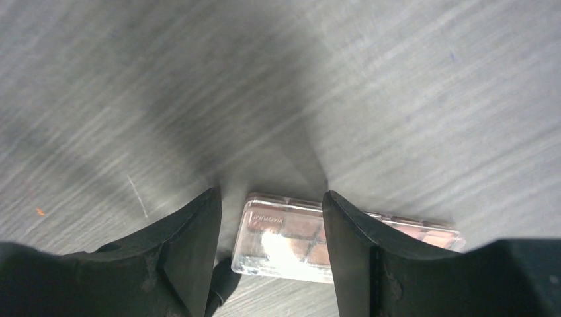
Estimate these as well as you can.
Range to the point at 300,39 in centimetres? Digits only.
11.3
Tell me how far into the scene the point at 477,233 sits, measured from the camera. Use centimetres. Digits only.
17.8
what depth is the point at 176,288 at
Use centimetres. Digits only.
8.3
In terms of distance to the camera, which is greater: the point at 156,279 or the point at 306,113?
point at 306,113
